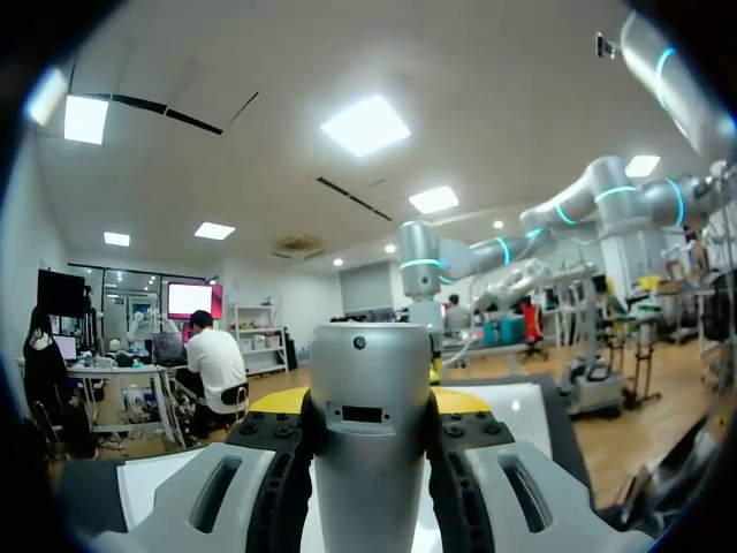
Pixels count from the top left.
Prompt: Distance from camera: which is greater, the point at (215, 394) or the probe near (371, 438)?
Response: The point at (215, 394), I'd say.

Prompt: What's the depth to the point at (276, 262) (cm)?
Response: Close to 534.2 cm.

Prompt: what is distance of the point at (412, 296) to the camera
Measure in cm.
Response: Looks like 60.4 cm.

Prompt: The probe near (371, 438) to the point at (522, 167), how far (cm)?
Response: I'd say 339.1 cm.

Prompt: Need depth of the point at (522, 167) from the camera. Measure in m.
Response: I'd say 2.431 m.

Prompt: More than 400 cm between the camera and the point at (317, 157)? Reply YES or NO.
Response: NO

